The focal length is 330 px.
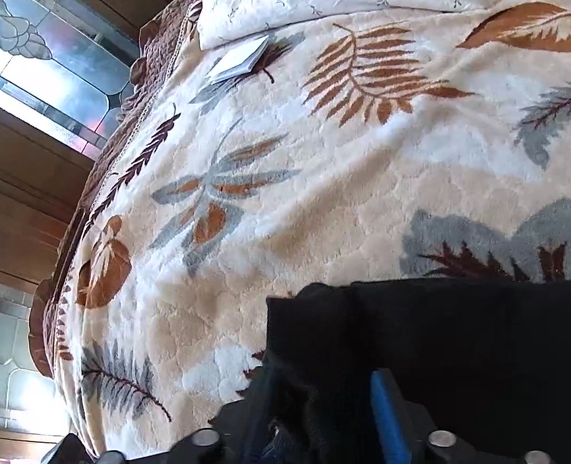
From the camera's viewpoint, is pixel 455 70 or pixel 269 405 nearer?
pixel 269 405

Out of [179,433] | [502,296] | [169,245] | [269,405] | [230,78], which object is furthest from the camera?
[230,78]

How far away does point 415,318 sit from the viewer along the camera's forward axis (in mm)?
138

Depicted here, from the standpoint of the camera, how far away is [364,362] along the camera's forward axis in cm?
13.9

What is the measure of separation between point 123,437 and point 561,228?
1.239ft

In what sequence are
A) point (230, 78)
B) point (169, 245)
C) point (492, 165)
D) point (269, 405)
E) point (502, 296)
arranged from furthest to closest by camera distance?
point (230, 78) > point (169, 245) > point (492, 165) > point (502, 296) > point (269, 405)

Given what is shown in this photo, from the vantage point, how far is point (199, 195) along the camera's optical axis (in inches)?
11.62

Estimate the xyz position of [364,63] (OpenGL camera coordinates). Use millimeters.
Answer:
(67, 160, -268)

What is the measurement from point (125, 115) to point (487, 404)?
68.6 cm

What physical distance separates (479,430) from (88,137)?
1.019 metres

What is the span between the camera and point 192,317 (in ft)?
0.738

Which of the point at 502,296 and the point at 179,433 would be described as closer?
the point at 502,296

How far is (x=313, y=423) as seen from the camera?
12.0 cm

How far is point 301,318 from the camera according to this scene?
0.495 ft

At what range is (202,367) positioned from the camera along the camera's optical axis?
20.8 cm

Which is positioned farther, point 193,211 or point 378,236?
point 193,211

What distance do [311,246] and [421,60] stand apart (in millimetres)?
191

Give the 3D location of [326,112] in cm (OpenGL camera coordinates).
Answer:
(3.2, 10.2, -26.0)

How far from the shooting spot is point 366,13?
0.962ft

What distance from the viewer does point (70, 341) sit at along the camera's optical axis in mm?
352

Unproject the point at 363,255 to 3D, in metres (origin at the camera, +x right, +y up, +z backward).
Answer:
(0.047, -0.014, -0.191)

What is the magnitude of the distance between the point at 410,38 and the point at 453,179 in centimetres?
17.1

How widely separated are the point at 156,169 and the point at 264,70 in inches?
6.51
